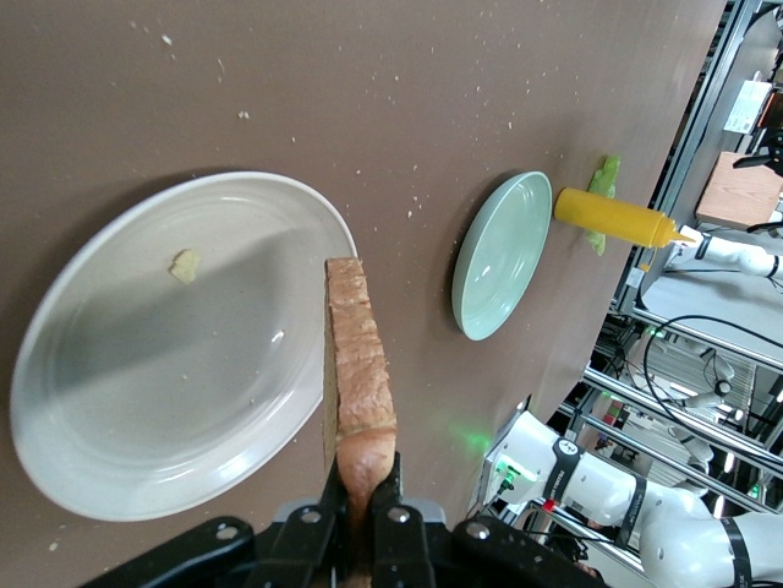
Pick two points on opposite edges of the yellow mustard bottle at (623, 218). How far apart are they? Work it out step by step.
True size ≈ 4.7 cm
Edges: (618, 238), (627, 204)
Apparent size = √((627 - 618)² + (238 - 204)²) = 35 px
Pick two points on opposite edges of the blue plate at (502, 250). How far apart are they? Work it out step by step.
True size ≈ 19.4 cm
Edges: (466, 334), (534, 171)
Apparent size = √((534 - 466)² + (334 - 171)²) = 177 px
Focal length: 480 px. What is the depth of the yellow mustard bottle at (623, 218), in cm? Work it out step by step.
Distance from the camera = focal length · true size / apparent size = 480 · 4.7 / 35 = 64.5 cm
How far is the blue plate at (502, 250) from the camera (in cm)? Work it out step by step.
Distance from the camera = focal length · true size / apparent size = 480 · 19.4 / 177 = 52.6 cm
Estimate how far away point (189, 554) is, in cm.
10.1
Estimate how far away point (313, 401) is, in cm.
34.2
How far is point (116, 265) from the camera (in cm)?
20.5
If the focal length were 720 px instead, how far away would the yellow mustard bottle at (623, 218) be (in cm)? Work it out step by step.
Distance from the camera = focal length · true size / apparent size = 720 · 4.7 / 35 = 96.7 cm
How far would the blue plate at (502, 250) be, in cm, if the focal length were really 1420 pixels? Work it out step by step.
Distance from the camera = focal length · true size / apparent size = 1420 · 19.4 / 177 = 155.6 cm
